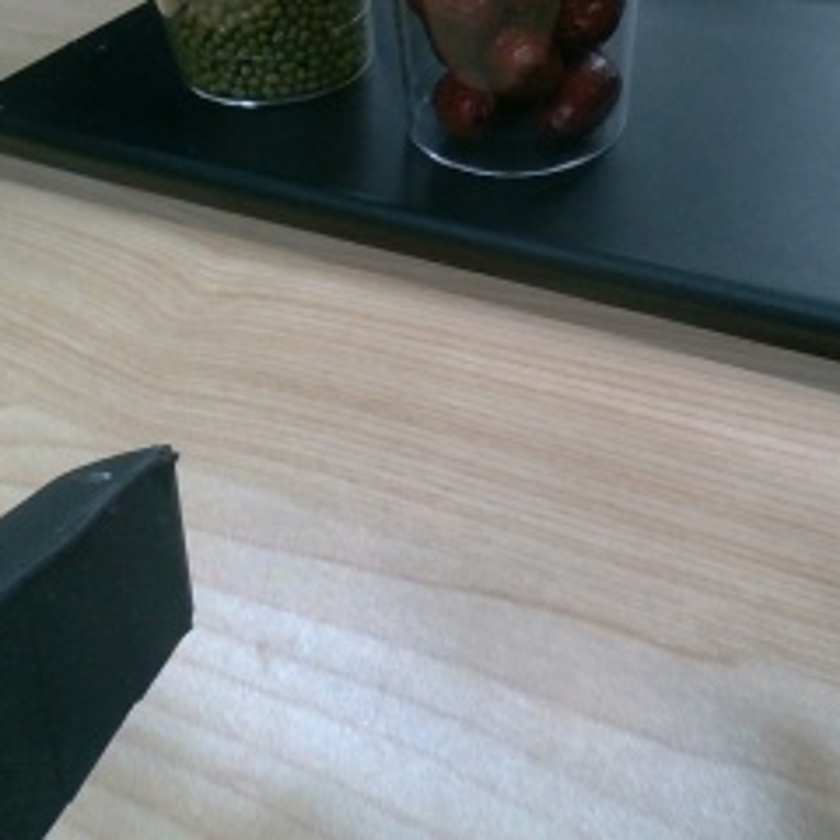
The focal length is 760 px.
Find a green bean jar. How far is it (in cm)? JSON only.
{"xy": [264, 50], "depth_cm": 22.3}
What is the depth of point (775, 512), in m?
0.139
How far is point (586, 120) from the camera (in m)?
0.200
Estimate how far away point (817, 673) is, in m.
0.119
